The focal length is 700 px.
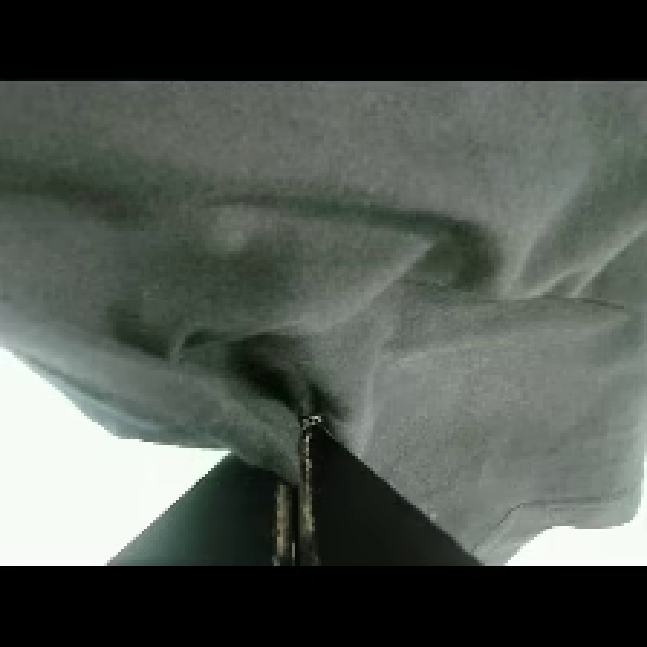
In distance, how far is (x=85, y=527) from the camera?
0.618 feet

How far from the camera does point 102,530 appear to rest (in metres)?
0.192

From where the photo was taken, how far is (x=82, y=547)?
0.634 ft

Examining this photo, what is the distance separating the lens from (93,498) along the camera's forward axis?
183 mm

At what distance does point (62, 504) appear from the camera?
0.179m

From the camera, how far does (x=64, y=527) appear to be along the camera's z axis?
0.185m

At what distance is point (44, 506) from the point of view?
17.8 centimetres

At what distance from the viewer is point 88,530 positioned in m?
0.190
